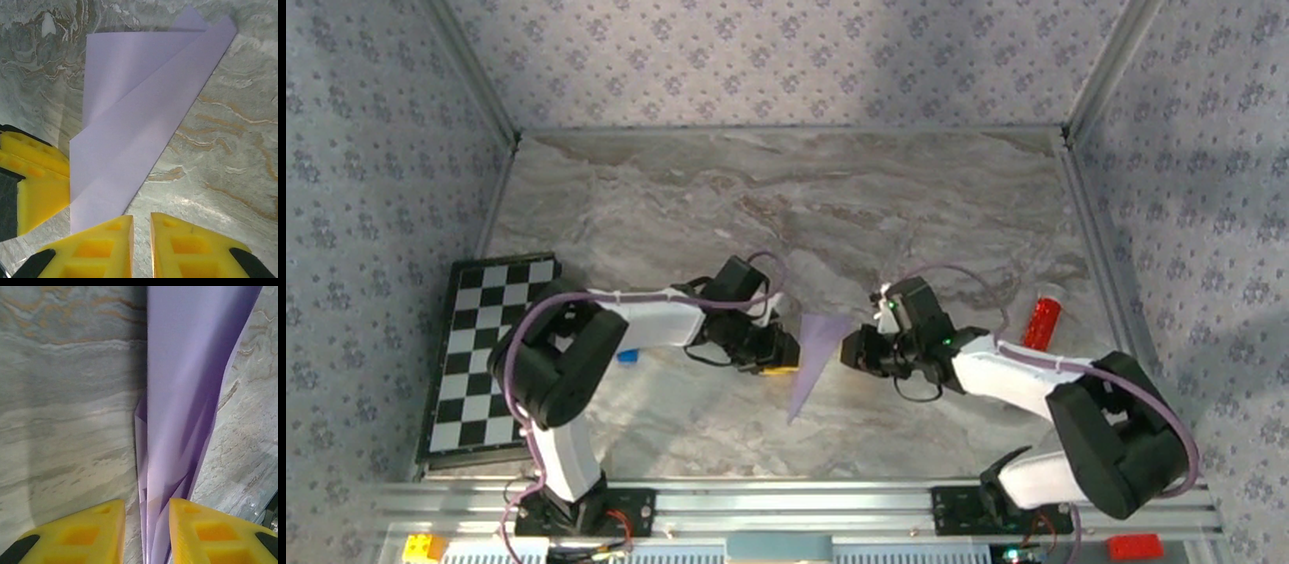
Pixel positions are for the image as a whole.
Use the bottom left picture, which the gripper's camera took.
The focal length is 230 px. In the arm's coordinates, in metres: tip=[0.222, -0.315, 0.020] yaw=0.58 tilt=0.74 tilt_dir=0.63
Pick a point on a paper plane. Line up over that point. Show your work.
Paper plane: pixel (186, 384)
Going straight down, the gripper lands at: (135, 502)
Gap right in the image ≈ 0.026 m
Gap up in the image ≈ 0.047 m
Image right, in the arm's axes = (cos(yaw), sin(yaw)) = (cos(0.58), sin(0.58)) = (0.836, 0.548)
Image up, in the arm's axes = (-sin(yaw), cos(yaw)) = (-0.548, 0.836)
Move = gap right × image right + gap up × image up = 0.026 × (0.836, 0.548) + 0.047 × (-0.548, 0.836) = (-0.004, 0.054) m
Target = tip + move = (0.222, -0.315) + (-0.004, 0.054) = (0.218, -0.261) m
Length of the move = √((-0.004)² + 0.054²) = 0.054 m
Already lined up (within 0.02 m)? 0.054 ≥ 0.02, so no
